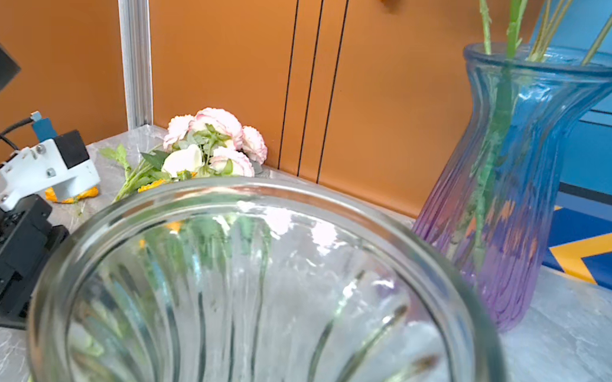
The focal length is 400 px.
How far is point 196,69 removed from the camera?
722mm

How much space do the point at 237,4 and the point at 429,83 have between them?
0.309 meters

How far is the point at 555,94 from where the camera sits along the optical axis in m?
0.327

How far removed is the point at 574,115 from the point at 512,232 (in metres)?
0.090

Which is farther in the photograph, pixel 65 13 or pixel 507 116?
pixel 65 13

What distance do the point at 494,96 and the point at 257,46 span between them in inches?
15.68

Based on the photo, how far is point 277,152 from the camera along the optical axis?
2.298 ft

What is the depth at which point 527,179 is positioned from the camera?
14.41 inches

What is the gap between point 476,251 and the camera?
0.389 metres

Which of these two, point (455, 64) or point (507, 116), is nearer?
point (507, 116)

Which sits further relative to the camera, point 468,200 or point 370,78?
point 370,78

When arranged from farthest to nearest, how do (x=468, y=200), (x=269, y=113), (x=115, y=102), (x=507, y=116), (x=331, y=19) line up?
(x=115, y=102) > (x=269, y=113) > (x=331, y=19) > (x=468, y=200) > (x=507, y=116)

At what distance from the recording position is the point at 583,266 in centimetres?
56.2

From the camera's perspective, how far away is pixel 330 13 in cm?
58.4

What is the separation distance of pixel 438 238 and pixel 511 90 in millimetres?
131

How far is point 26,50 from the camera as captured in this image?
0.563 m

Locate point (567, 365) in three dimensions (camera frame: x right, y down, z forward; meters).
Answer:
(0.206, 0.138, 0.409)

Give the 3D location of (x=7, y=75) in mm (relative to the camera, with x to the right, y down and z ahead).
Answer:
(-158, -59, 179)

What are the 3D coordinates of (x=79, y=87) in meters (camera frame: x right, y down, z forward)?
(-0.425, -0.186, 0.671)

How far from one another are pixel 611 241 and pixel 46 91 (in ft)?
2.621

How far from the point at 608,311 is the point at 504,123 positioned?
247 mm

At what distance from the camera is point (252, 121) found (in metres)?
0.703

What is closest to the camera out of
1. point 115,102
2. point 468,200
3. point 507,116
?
point 507,116
